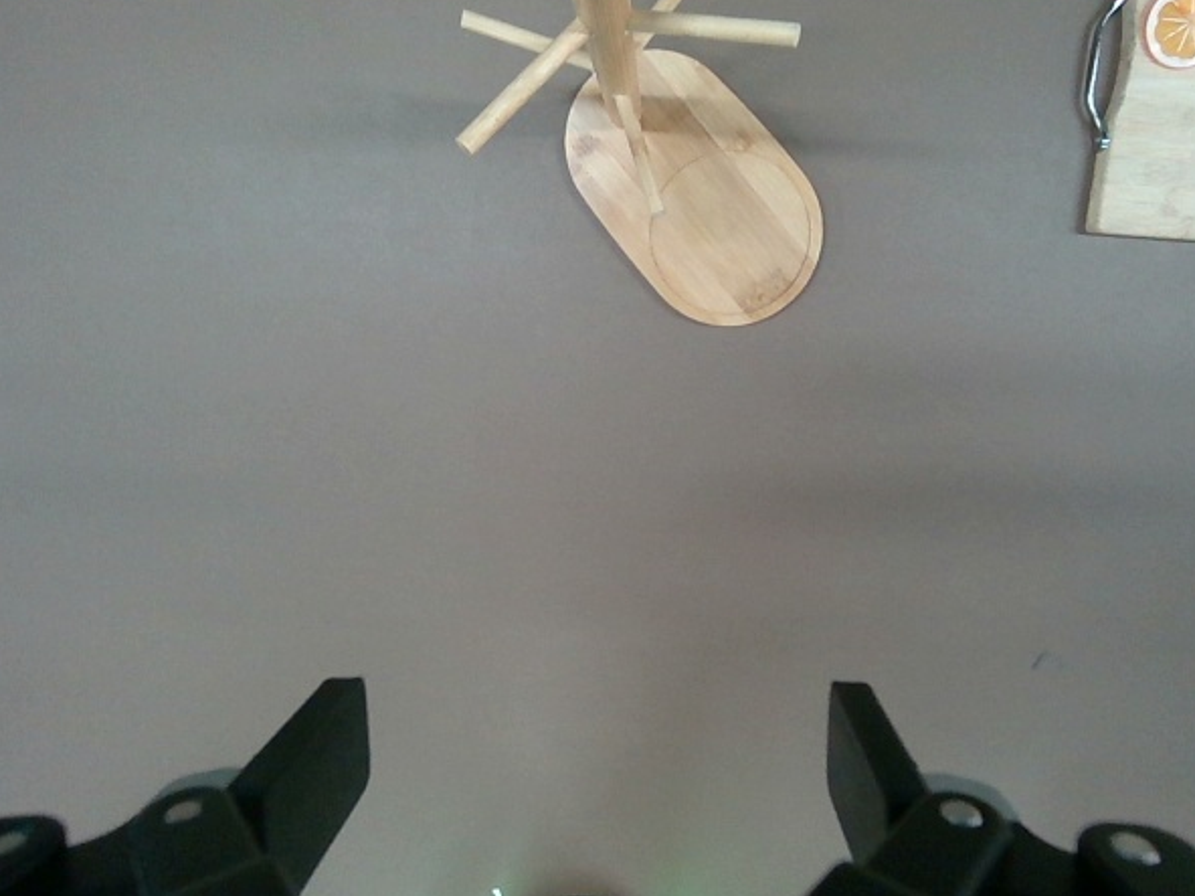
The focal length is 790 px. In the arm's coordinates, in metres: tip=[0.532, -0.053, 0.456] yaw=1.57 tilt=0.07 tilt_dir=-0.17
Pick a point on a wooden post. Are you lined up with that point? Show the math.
Wooden post: pixel (611, 9)
Going straight down, the gripper lands at: (641, 419)
Offset right in the picture ≈ -0.003 m
Offset up in the picture ≈ 0.207 m
Picture right, in the arm's axes = (cos(yaw), sin(yaw)) = (cos(1.57), sin(1.57)) = (0.001, 1.000)
Picture up, in the arm's axes = (-sin(yaw), cos(yaw)) = (-1.000, 0.001)
Move = offset right × picture right + offset up × picture up = -0.003 × (0.001, 1.000) + 0.207 × (-1.000, 0.001) = (-0.207, -0.003) m
Target = tip + move = (0.532, -0.053) + (-0.207, -0.003) = (0.325, -0.056) m
Length of the move = √((-0.207)² + (-0.003)²) = 0.207 m
Lined up (within 0.02 m)? 0.207 ≥ 0.02, so no
